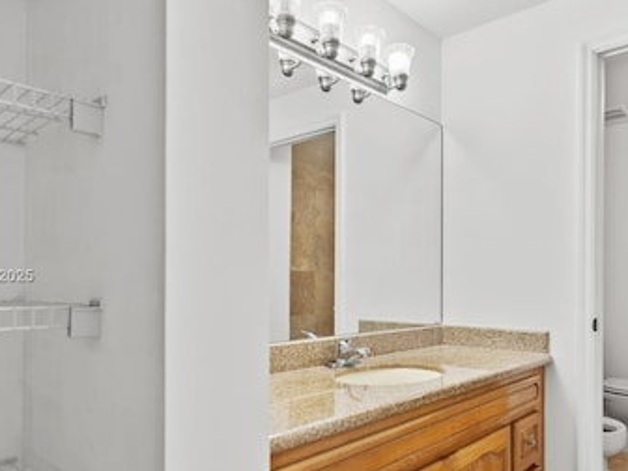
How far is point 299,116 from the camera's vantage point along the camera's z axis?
2033 millimetres

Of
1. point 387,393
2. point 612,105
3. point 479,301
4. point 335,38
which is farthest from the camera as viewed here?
point 612,105

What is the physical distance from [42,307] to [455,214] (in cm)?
194

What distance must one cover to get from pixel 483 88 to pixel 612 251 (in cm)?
198

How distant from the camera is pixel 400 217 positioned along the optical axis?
2383 mm

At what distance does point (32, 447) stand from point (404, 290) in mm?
1591

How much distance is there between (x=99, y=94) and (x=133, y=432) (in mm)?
539

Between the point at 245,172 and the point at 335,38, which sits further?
the point at 335,38

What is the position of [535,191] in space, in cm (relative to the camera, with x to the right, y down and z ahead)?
(94, -18, 217)

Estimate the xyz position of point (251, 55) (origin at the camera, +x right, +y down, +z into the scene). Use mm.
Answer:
(-91, -283, 906)

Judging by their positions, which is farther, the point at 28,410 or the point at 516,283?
the point at 516,283

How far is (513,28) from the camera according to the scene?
7.61 feet

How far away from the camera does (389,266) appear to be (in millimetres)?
2310

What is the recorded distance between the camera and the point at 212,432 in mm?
818

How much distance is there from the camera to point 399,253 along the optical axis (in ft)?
7.71

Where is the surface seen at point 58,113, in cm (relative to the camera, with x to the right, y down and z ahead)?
(-39, -19, 92)

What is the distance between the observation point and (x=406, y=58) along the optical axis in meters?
2.17

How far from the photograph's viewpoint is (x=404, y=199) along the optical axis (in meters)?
2.41

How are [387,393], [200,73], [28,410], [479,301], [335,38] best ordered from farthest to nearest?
[479,301]
[335,38]
[387,393]
[28,410]
[200,73]

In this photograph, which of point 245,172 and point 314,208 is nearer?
point 245,172

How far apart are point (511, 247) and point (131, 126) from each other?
1785 mm

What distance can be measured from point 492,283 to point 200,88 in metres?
1.80

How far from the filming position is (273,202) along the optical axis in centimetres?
196
